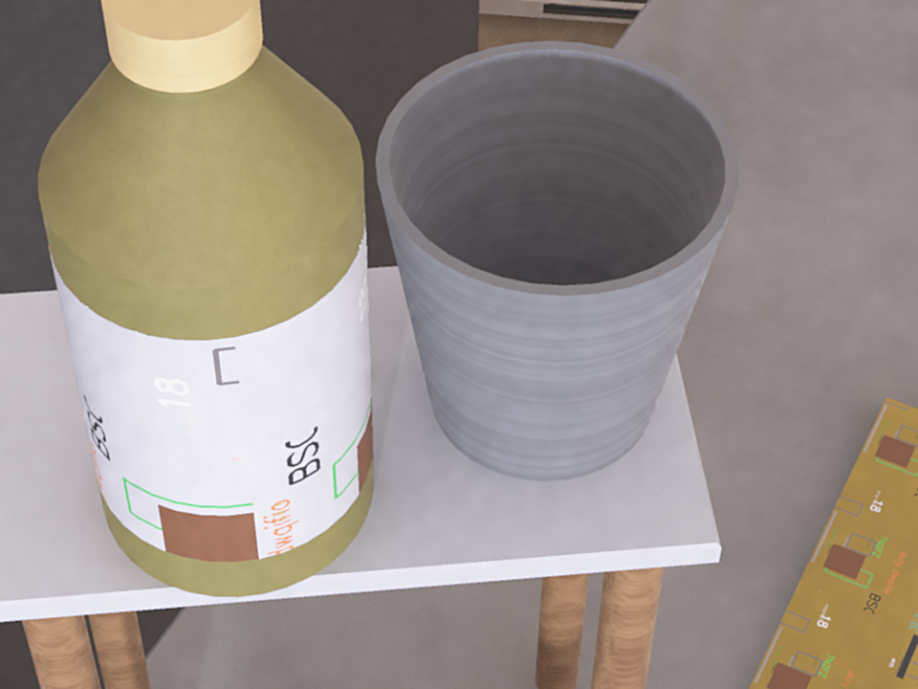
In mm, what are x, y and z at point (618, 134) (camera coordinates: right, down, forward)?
(39, -52, 502)

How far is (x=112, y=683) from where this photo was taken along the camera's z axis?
0.674 metres

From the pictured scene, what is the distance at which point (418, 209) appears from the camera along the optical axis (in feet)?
1.624

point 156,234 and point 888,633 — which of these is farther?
point 888,633

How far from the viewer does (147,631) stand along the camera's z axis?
1215 millimetres

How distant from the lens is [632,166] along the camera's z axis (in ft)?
1.657

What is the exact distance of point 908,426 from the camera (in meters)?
0.778

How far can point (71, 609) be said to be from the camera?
49.0 cm

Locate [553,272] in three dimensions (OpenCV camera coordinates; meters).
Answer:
(0.025, -0.019, 0.536)

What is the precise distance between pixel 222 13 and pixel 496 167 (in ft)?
0.455

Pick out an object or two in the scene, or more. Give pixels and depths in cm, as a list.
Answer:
- cup [552,211]: 52.3 cm

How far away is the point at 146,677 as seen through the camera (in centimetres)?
68.2

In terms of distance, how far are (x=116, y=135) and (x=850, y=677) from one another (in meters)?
0.398

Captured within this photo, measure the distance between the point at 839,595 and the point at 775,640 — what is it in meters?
0.031

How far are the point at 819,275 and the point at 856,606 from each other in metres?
0.170

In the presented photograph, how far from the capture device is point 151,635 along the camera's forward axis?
122.3cm

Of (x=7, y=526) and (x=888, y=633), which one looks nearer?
(x=7, y=526)

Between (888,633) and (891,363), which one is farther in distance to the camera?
(891,363)
